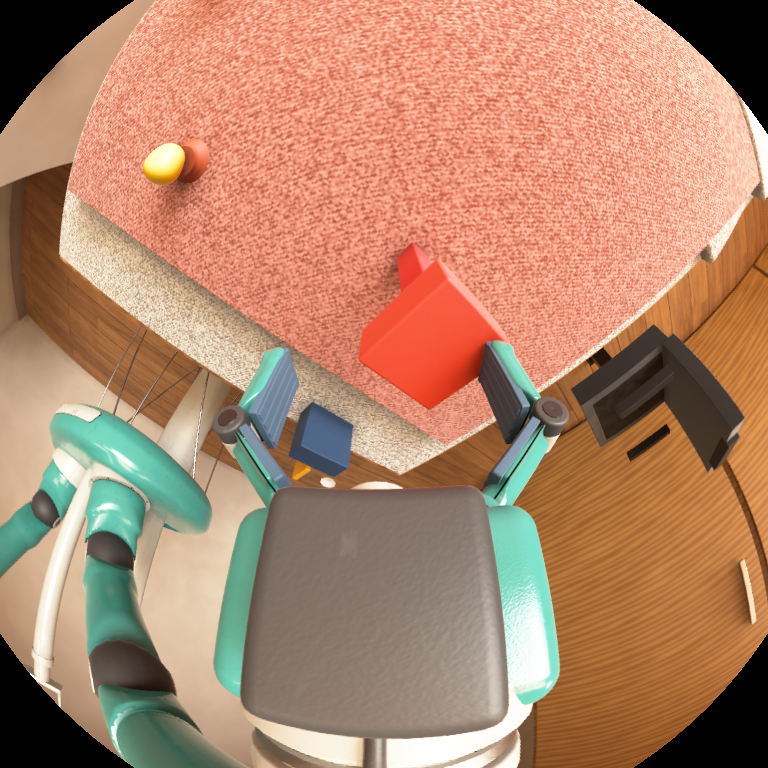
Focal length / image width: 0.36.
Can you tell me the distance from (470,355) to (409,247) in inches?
6.65

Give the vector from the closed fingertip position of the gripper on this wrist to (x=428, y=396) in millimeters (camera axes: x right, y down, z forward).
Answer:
(22, 18, 14)

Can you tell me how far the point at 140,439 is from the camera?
1.283 feet

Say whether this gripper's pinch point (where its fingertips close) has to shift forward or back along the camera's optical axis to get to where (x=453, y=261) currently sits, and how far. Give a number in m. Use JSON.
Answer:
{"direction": "forward", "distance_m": 0.130}

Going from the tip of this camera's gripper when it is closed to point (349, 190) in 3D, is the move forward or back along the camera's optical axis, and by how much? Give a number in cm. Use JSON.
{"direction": "forward", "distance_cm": 8.2}

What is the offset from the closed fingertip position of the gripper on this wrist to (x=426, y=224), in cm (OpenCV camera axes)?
(4.0, -14.8, 10.5)

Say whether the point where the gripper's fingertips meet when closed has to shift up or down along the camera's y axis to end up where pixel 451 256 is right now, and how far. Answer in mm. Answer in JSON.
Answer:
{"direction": "up", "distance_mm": 123}

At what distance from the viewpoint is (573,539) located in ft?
4.069

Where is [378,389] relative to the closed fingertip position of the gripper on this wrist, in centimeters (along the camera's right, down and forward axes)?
(-1.0, 1.9, 25.4)

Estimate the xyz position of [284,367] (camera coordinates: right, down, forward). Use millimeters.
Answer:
(-47, -8, 124)

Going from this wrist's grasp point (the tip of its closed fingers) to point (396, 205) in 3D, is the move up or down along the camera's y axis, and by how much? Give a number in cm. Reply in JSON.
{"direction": "up", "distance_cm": 16.2}

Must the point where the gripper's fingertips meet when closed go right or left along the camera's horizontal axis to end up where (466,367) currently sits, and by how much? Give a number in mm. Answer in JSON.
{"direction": "right", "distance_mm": 40}

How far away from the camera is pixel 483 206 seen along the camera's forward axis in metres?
0.223

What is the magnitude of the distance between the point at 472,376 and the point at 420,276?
5.8 centimetres

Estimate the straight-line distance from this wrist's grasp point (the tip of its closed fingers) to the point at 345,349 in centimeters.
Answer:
21.7

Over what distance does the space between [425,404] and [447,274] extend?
74mm

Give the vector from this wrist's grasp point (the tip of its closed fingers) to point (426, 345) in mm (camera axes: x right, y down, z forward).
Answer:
(18, -7, -8)

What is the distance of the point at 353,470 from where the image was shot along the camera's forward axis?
80.26 inches

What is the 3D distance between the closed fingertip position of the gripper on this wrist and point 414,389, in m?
0.023

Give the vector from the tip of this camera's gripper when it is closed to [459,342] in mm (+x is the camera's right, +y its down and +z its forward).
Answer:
(34, -9, -10)
